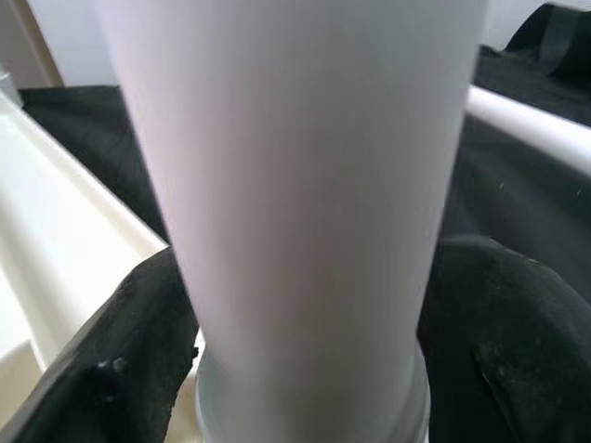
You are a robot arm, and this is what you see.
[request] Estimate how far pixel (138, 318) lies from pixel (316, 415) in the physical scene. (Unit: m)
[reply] About 0.03 m apart.
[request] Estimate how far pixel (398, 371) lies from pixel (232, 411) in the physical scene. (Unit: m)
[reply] About 0.03 m apart.
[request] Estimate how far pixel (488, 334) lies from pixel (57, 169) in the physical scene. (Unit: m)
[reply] About 0.27 m apart.
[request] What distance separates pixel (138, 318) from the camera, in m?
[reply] Pixel (138, 318) sits about 0.06 m away.
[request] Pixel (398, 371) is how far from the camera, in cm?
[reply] It's roughly 6 cm from the lens.
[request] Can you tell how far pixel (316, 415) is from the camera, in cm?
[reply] The depth is 6 cm.
